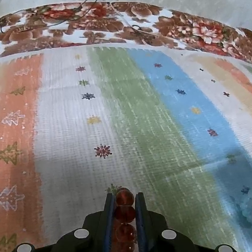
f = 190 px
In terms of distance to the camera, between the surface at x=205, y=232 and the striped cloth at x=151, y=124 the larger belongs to the striped cloth at x=151, y=124.
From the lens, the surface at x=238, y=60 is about 67.8 cm away.
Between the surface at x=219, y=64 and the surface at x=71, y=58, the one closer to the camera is the surface at x=71, y=58.
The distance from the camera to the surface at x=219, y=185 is 22.8 cm.
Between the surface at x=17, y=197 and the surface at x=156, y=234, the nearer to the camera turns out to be the surface at x=156, y=234.
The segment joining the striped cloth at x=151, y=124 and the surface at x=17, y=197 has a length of 22.2 cm.
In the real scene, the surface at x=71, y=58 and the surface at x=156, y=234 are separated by 44.5 cm, point to point.
